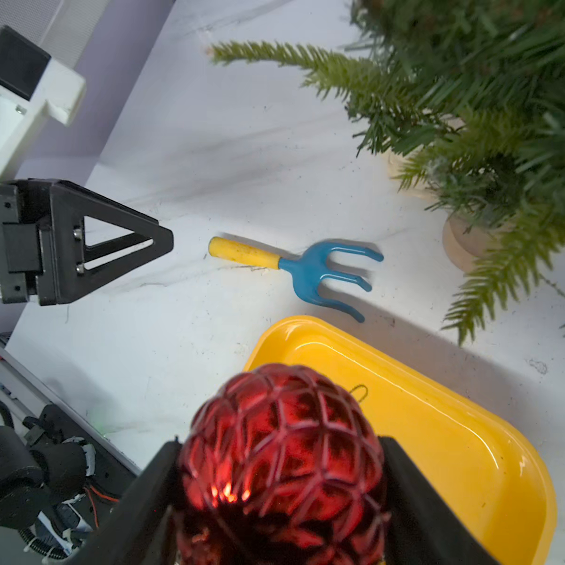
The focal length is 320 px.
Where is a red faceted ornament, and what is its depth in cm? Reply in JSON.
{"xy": [280, 460], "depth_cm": 6.8}
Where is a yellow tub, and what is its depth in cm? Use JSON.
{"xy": [484, 467], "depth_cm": 28.0}
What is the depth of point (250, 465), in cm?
6.8
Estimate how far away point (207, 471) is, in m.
0.07
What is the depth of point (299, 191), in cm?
42.2
